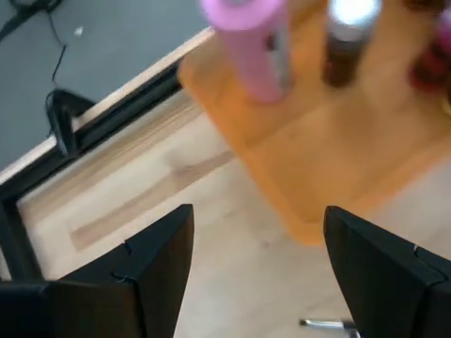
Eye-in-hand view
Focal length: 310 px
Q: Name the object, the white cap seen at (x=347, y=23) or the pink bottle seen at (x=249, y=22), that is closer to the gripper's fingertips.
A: the pink bottle
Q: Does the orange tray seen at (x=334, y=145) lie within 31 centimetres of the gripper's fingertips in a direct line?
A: yep
